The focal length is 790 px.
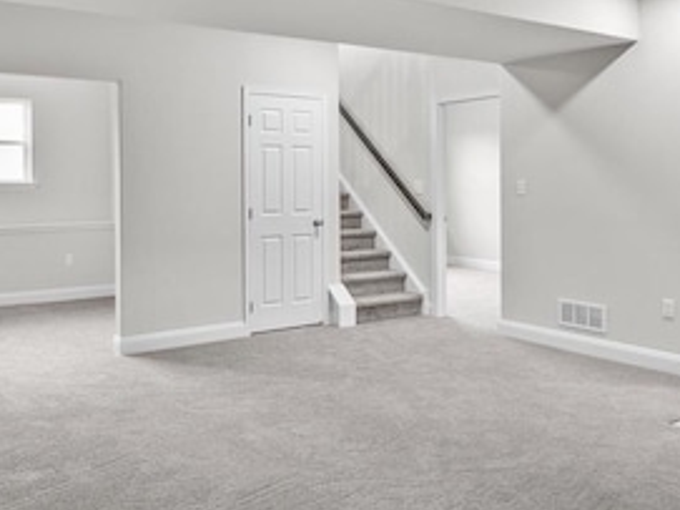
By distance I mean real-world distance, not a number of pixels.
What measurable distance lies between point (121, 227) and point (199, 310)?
37.2 inches

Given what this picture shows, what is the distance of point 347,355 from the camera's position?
19.5ft

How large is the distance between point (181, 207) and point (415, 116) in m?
3.20

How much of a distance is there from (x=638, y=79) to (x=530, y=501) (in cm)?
335

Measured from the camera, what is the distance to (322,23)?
466 centimetres

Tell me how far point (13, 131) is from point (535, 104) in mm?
5345

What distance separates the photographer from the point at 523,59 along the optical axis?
6153 mm

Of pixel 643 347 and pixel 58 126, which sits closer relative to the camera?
pixel 643 347

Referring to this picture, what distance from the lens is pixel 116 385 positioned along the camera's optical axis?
504cm

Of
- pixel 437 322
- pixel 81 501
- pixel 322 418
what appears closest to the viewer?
pixel 81 501

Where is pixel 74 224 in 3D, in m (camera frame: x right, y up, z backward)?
(-2.96, 0.34, -8.50)

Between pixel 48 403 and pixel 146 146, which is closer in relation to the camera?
pixel 48 403

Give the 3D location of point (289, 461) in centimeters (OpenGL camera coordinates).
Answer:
(-25, -95, -380)

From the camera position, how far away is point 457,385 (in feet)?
16.9

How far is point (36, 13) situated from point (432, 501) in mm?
4187

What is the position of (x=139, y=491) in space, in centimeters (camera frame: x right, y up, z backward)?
(-87, -99, -341)

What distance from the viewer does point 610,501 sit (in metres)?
3.43

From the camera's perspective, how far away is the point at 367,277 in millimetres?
7677

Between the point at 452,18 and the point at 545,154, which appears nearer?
the point at 452,18

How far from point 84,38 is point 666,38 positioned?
407cm

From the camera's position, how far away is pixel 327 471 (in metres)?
3.68

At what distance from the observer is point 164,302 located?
6033mm

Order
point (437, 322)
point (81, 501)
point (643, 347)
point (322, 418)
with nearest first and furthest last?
point (81, 501) → point (322, 418) → point (643, 347) → point (437, 322)
